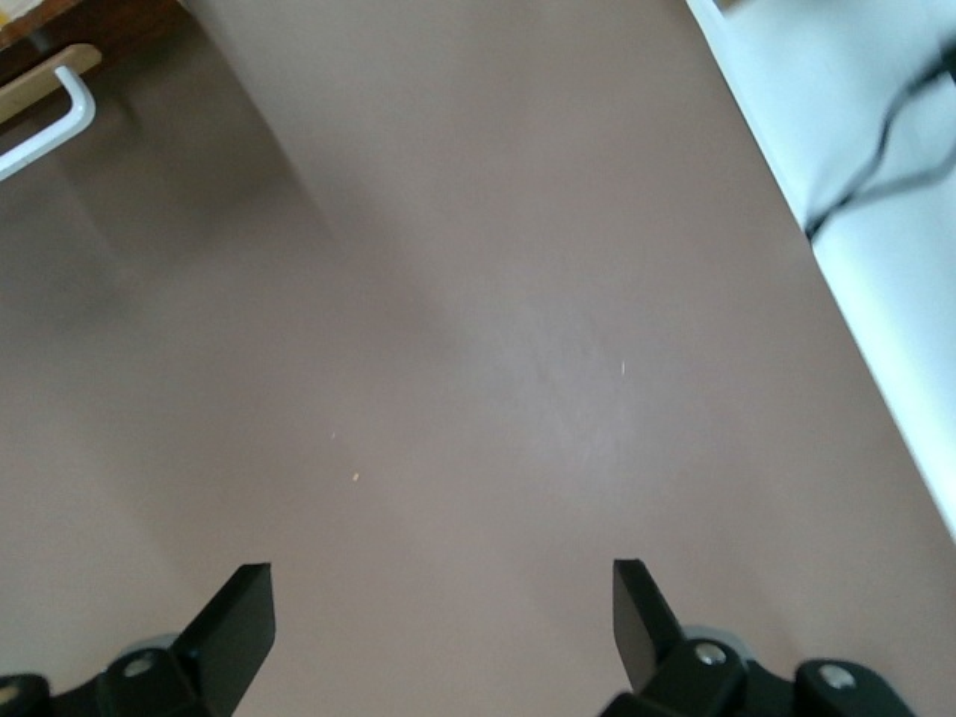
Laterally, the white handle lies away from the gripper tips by 0.243 m to the left.
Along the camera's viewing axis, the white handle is 0.365 m out.
